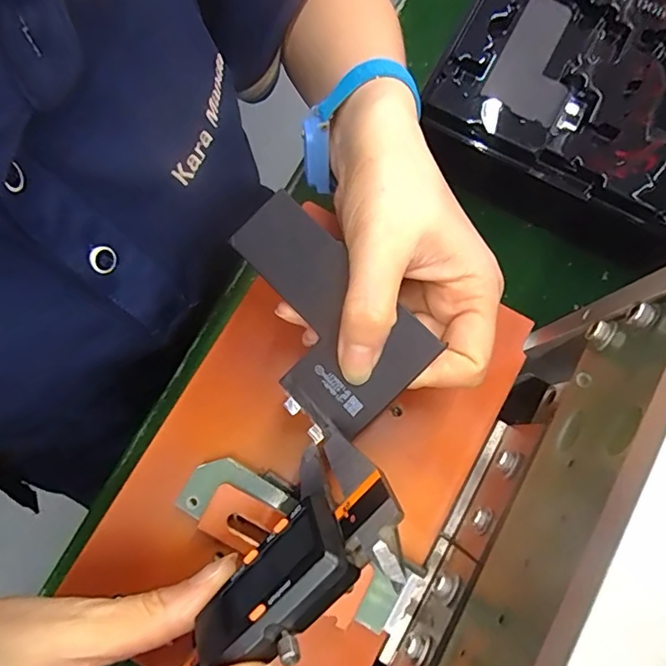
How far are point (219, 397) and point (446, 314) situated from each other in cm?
12.0

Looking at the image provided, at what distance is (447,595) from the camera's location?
204 millimetres

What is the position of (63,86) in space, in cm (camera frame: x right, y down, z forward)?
(-8.7, -8.0, 16.6)

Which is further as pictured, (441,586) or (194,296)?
(194,296)

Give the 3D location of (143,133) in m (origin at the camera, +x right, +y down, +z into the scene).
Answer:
(-0.079, -0.083, 0.214)

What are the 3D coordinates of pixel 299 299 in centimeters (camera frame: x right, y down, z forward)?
(-1.4, -1.4, 21.2)

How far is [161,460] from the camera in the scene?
248 mm

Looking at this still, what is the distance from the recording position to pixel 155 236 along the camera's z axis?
0.779 feet

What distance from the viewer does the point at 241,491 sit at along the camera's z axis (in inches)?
9.15

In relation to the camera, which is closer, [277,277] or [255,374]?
[277,277]

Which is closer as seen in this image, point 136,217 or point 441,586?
point 441,586

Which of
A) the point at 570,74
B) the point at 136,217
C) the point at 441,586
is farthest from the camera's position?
the point at 570,74

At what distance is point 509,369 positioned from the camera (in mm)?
255

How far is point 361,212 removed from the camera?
7.72 inches

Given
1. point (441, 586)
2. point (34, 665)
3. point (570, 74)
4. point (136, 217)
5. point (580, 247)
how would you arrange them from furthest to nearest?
point (580, 247), point (570, 74), point (136, 217), point (441, 586), point (34, 665)

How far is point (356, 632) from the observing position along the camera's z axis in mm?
227

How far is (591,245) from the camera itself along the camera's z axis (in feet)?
1.273

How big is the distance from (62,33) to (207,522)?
19.3cm

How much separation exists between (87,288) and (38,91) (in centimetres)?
8.2

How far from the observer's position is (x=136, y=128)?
0.212 metres

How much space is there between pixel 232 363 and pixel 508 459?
0.449 feet

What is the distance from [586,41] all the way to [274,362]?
0.319 metres

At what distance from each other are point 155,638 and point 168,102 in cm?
20.6
